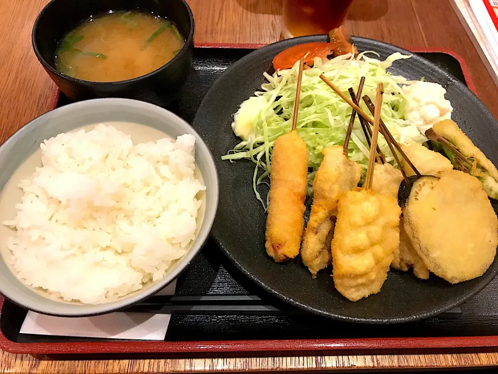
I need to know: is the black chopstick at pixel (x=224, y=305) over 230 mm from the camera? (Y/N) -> Y
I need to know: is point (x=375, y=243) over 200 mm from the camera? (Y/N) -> Y
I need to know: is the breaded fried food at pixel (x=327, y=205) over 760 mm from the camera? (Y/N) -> N
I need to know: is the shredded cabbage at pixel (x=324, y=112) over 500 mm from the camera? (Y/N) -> N
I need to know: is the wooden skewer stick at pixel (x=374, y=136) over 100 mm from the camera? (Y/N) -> Y
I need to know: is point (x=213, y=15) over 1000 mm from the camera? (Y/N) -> N
